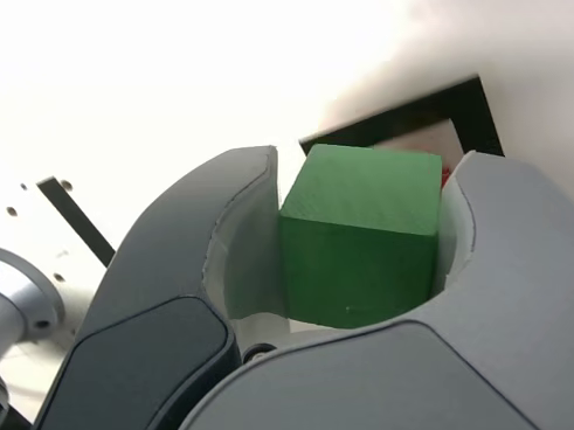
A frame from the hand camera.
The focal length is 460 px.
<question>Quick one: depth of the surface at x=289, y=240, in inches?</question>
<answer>Approximately 4.4 inches.</answer>
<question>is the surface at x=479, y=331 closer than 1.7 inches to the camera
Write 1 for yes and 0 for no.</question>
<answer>0</answer>
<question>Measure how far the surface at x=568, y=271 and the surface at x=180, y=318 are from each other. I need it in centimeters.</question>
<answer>Close to 6.0 centimeters.</answer>
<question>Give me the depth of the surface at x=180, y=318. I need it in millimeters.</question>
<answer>Its depth is about 73 millimeters.</answer>
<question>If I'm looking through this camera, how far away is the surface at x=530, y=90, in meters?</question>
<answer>0.214 meters or so.</answer>
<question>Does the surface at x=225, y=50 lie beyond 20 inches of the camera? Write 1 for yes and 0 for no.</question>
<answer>0</answer>
